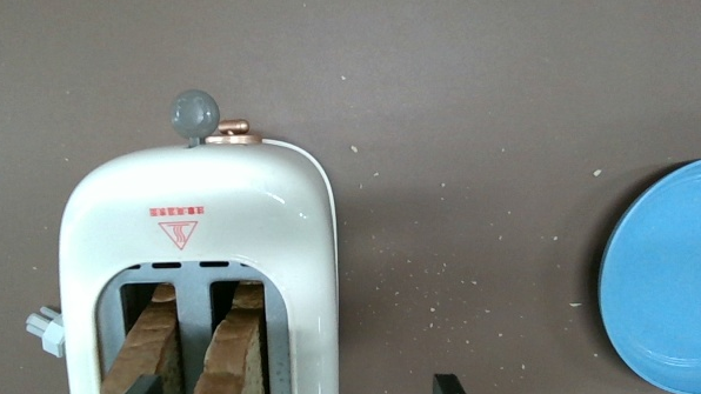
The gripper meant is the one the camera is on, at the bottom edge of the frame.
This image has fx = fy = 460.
Fingertips to the blue plate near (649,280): how far?
342 mm
